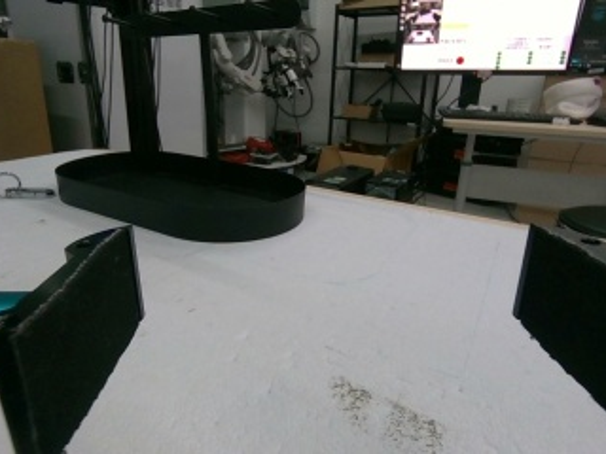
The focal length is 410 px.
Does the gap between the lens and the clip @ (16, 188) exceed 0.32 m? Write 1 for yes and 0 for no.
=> 1
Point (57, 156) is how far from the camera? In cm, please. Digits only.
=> 64.4
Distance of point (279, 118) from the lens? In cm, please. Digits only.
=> 342.7
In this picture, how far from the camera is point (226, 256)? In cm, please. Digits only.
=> 31.6
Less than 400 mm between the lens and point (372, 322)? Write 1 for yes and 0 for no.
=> 1
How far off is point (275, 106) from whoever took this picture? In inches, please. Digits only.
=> 134.0
